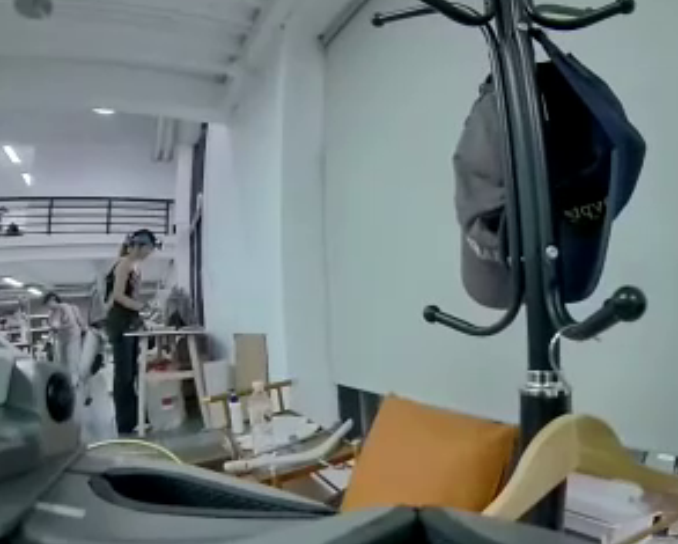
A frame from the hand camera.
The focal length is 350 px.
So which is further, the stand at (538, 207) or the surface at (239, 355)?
The surface at (239, 355).
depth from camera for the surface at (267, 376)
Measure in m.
1.84 m.
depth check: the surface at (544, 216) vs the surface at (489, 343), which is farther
The surface at (489, 343).
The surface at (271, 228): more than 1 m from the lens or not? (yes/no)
Yes.
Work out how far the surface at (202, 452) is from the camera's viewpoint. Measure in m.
2.11 m.
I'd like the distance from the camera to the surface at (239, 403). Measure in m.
1.30 m.
